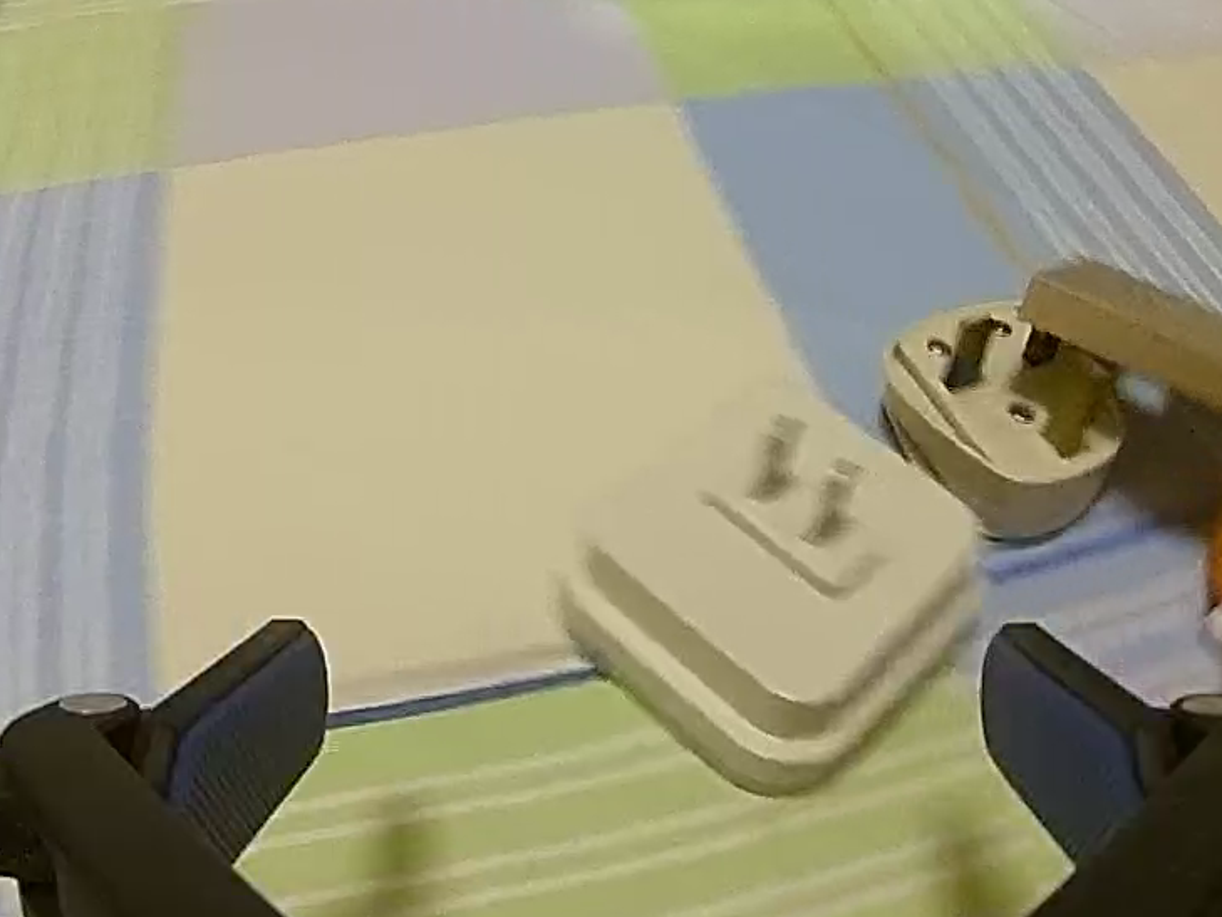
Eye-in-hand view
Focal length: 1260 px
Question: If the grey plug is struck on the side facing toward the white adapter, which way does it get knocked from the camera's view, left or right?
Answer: right

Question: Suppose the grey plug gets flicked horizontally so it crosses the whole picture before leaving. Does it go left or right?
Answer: left

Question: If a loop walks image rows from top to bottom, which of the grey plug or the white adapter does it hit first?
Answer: the grey plug

